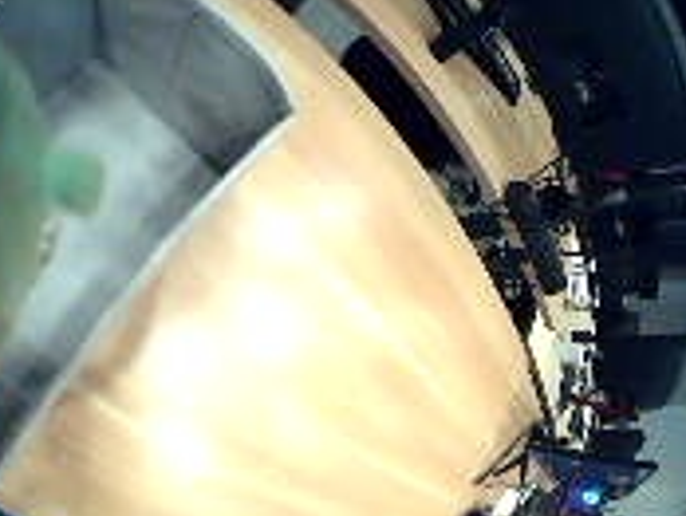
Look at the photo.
[request] What's the distance to pixel (226, 470) from the camera position? (Unit: centimeters) Number only.
[reply] 28.2
[request] Hey, which is nearer the camera, the open grey container at (159, 37) or the light wooden table at (317, 352)?
[reply] open grey container
[request] does pixel (364, 415) exceed 58 cm in distance from the camera
[reply] no
